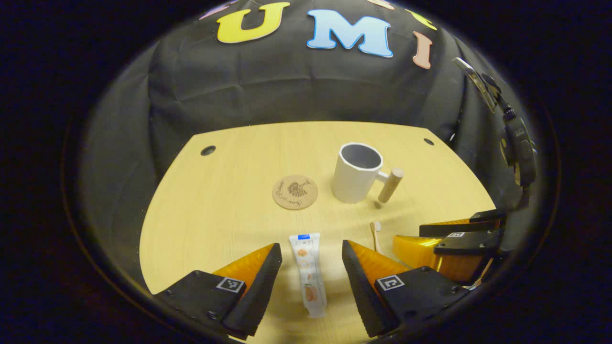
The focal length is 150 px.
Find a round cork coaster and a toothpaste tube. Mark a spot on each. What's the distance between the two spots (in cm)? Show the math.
Round cork coaster: pixel (295, 192), depth ≈ 29.0 cm
Toothpaste tube: pixel (308, 274), depth ≈ 16.9 cm
Difference in the image plane ≈ 12.4 cm
Depth difference = 29.0 − 16.9 = 12.1 cm
Total distance = √(difference in the image plane² + depth difference²) = √(12.4² + 12.1²) = 17.3 cm
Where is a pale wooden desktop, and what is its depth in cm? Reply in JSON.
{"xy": [215, 215], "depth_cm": 24.8}
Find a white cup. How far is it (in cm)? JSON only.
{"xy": [356, 174], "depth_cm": 21.9}
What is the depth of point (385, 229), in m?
0.230
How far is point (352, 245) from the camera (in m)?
0.130
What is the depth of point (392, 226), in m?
0.234
